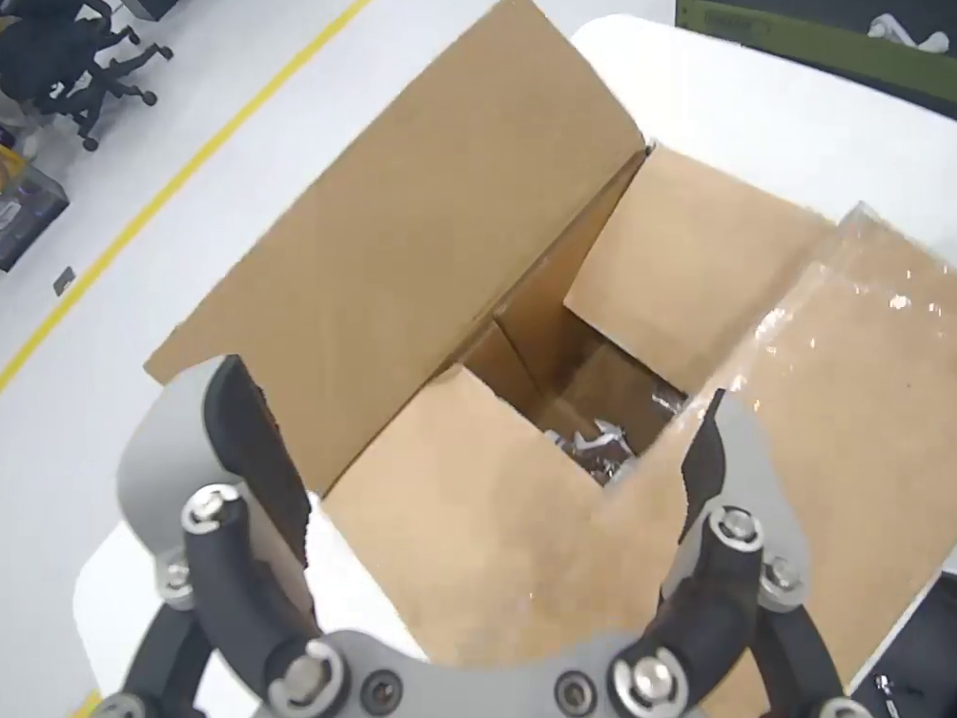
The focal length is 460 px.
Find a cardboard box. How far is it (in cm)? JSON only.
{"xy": [497, 272], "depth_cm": 27.9}
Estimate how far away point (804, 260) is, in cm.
24.4
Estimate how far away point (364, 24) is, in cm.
186.0
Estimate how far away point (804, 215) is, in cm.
24.6
